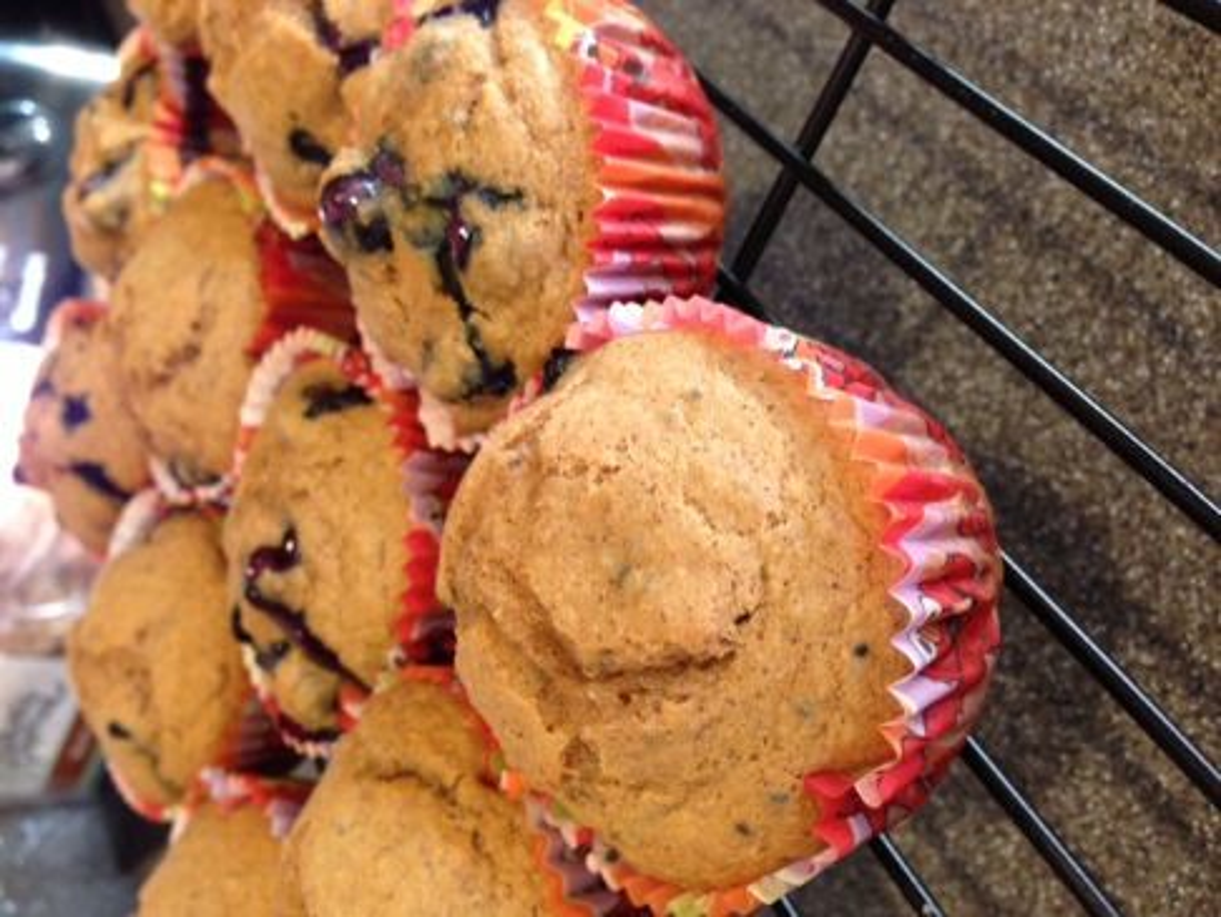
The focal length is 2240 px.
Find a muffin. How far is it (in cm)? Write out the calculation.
Location: (722, 599)
Edge pixels: (641, 307), (797, 880)
Apparent size = √((797 − 641)² + (880 − 307)²) = 594 px
Actual size ≈ 6.9 cm
Depth = focal length × actual size ÷ apparent size = 2240 × 6.9 ÷ 594 = 26.0 cm
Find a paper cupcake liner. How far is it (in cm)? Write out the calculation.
Location: (920, 591)
Edge pixels: (840, 857), (855, 360)
Apparent size = √((855 − 840)² + (857 − 360)²) = 497 px
Actual size ≈ 5.9 cm
Depth = focal length × actual size ÷ apparent size = 2240 × 5.9 ÷ 497 = 26.6 cm
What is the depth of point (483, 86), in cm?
28.6
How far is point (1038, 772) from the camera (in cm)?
30.5
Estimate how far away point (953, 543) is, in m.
0.266
